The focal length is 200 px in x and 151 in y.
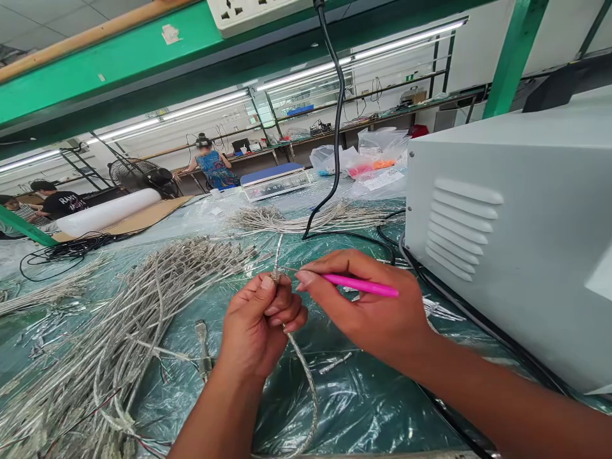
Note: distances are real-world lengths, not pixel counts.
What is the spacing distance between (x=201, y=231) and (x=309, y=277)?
64.7 centimetres

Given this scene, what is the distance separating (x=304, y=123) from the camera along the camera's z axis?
9.975 feet

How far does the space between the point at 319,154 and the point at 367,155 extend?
0.664 feet

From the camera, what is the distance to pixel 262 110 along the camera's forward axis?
114.44 inches

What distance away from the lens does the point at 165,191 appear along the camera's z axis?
1404mm

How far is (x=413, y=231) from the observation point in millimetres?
345

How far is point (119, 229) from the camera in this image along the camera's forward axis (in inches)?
33.01

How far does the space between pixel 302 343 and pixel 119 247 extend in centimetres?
87.8

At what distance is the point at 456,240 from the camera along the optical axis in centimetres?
25.5

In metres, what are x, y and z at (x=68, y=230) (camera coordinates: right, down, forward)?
(-1.177, 0.005, 0.818)

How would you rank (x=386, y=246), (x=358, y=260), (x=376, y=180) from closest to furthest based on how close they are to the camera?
(x=358, y=260), (x=386, y=246), (x=376, y=180)

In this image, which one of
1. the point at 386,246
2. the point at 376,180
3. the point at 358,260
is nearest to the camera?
the point at 358,260

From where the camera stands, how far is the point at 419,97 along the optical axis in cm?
323.0

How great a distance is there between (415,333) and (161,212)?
4.061 feet

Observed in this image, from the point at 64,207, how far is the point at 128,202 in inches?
120.25

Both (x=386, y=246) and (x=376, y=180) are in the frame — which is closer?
(x=386, y=246)

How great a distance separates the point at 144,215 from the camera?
982 mm

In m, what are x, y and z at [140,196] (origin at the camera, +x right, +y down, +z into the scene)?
(-1.025, -0.276, 1.107)

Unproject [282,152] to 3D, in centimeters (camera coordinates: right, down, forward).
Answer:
(-41.9, -172.1, 342.5)

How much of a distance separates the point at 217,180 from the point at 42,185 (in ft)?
8.051

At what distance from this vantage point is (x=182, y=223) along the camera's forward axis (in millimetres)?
780
